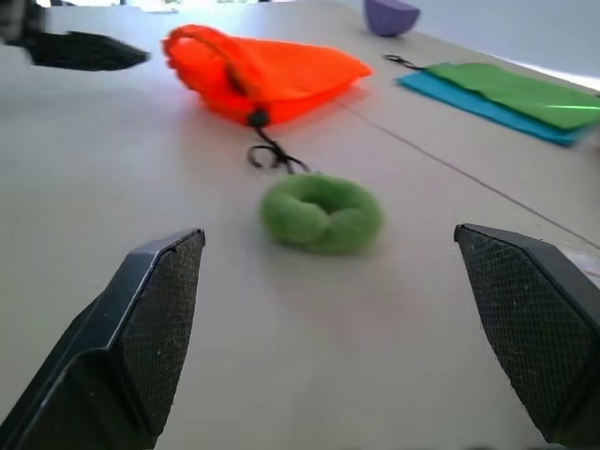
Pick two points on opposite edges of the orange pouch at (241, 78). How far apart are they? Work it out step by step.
True span ~ 16.5 cm
Endpoints: (169, 66), (337, 95)
Apparent span = sqrt((337 - 169)**2 + (95 - 66)**2) = 170 px
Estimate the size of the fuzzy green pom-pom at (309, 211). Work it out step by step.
True span ~ 6.4 cm
Endpoints: (263, 202), (380, 226)
Apparent span = sqrt((380 - 263)**2 + (226 - 202)**2) = 119 px
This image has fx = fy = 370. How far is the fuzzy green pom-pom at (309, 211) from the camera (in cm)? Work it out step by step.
Distance from the camera = focal length * true span / apparent span = 370 * 6.4 / 119 = 19.9 cm
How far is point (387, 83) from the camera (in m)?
0.446
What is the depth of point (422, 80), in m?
0.464
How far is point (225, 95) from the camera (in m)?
0.311
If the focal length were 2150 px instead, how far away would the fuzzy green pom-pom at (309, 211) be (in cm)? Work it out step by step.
Distance from the camera = focal length * true span / apparent span = 2150 * 6.4 / 119 = 115.6 cm
